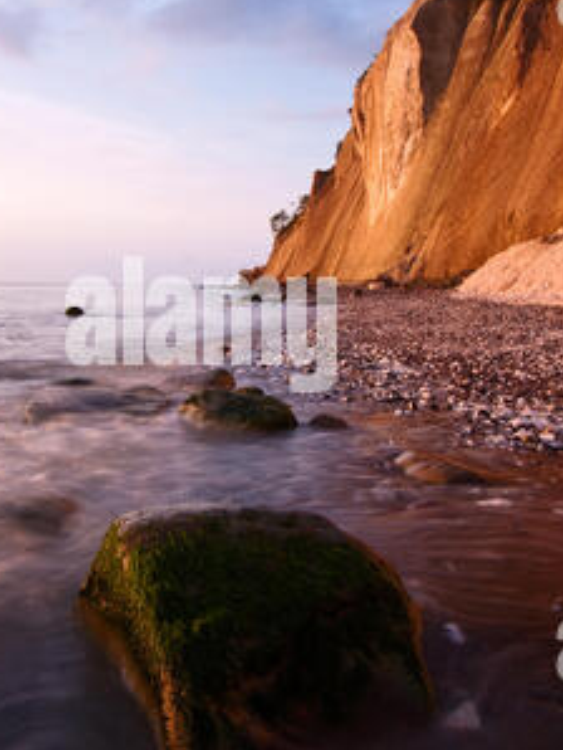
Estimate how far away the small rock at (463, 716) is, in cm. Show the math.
Edges: (445, 720), (481, 720)
Physical span ≈ 13.4 cm
Span in pixels = 481 - 445 = 36 px
Focal length ≈ 640 px
Depth = focal length * physical span / span in pixels = 640 * 13.4 / 36 = 238.2 cm
